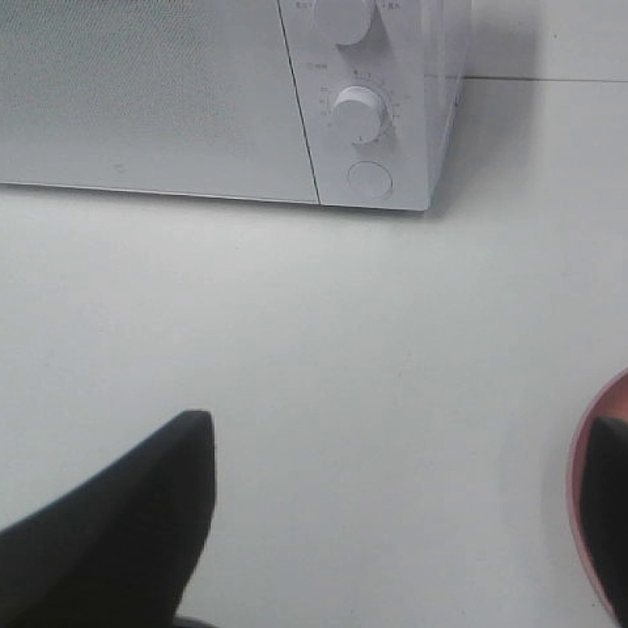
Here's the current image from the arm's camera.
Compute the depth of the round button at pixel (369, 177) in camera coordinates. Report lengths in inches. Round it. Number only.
20

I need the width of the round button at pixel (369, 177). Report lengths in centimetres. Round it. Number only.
3

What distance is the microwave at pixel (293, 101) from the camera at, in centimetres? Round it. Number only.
48

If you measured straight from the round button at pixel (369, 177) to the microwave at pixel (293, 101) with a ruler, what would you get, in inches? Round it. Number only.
3

